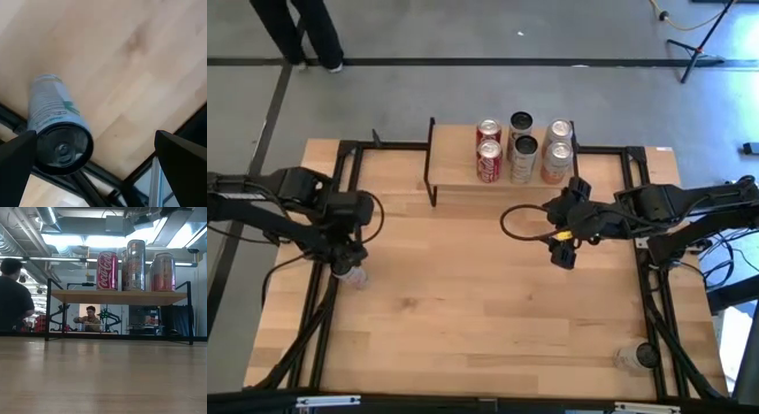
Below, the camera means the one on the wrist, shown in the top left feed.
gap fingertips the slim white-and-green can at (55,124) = 4cm
